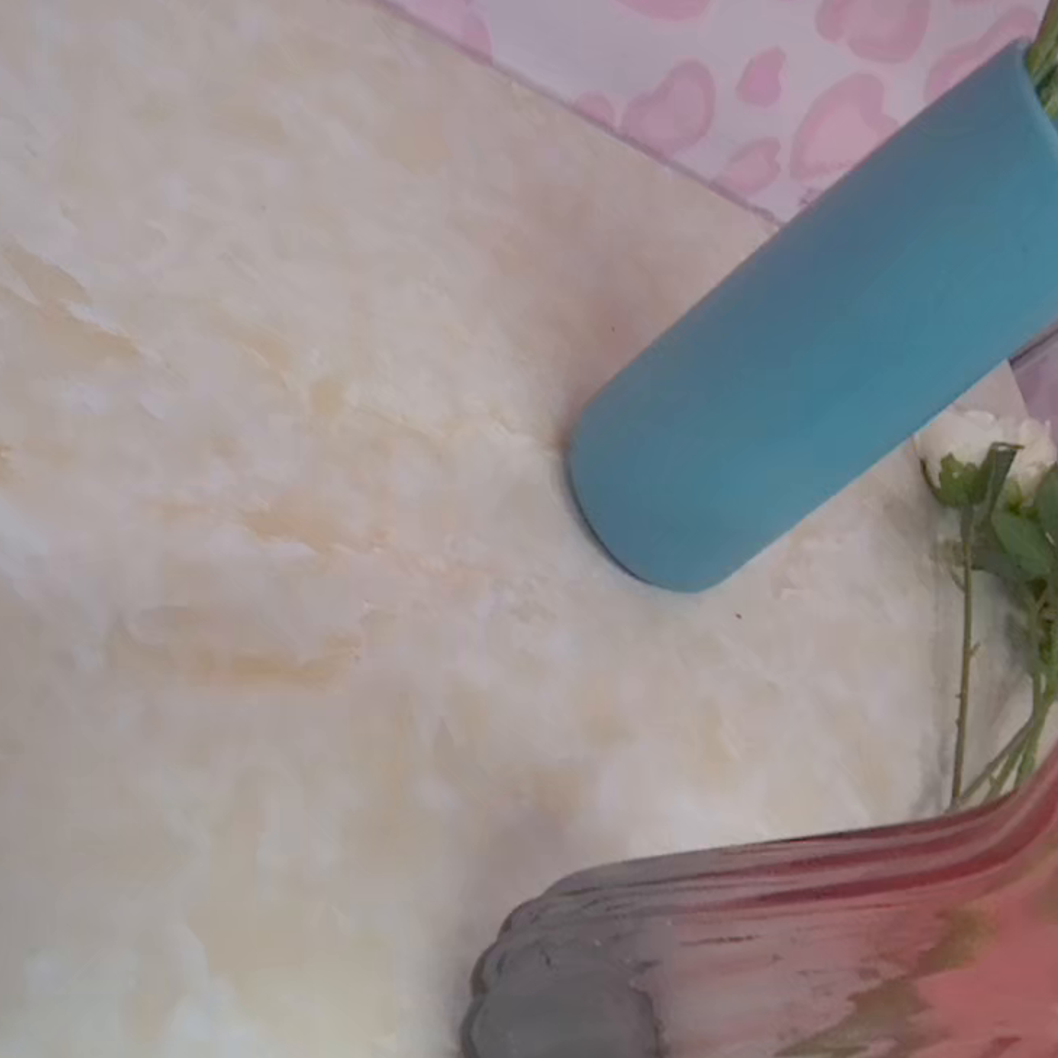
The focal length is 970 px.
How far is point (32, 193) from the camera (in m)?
0.332
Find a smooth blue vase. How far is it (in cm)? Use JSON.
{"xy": [981, 219], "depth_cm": 29.7}
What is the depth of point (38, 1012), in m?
0.243
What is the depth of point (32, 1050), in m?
0.239
